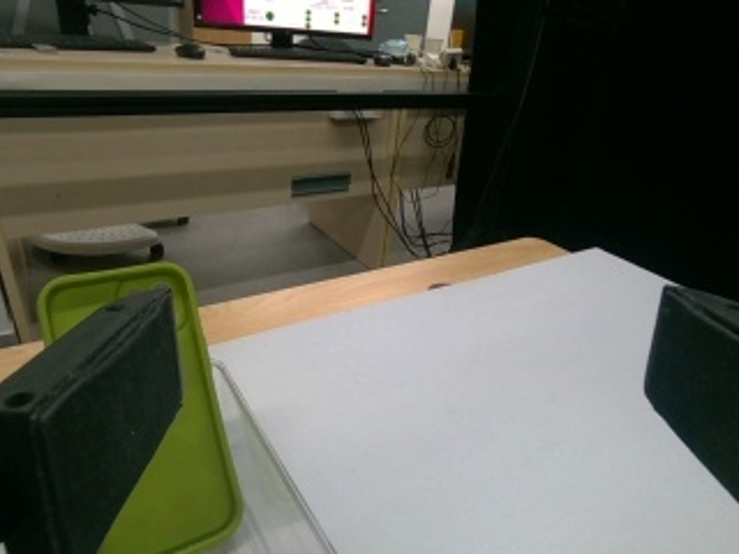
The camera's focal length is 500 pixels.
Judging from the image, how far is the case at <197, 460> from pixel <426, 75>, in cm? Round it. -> 158 centimetres.
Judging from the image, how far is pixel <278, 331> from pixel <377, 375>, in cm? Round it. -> 10 centimetres.
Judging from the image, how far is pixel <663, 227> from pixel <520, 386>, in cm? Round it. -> 118 centimetres.
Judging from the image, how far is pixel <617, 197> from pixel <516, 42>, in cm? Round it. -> 54 centimetres.
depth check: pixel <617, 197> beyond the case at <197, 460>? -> Yep.
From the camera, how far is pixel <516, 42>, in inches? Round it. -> 55 inches.
